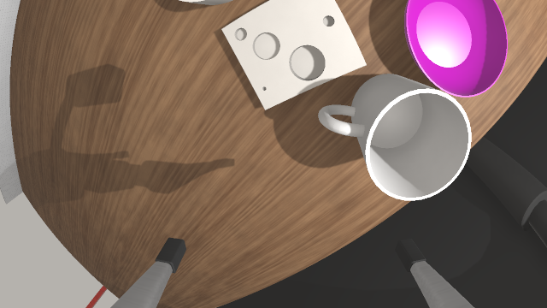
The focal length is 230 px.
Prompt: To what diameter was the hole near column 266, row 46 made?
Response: 2.9 cm

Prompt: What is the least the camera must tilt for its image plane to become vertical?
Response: 62°

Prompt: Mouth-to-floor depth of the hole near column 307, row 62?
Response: 1.6 cm

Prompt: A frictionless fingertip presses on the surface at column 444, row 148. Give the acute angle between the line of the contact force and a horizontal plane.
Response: 0°

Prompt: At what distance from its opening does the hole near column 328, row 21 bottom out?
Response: 0.9 cm

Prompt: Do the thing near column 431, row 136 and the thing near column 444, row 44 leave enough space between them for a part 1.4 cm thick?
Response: no

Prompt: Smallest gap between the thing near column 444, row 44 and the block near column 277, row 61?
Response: 4.7 cm

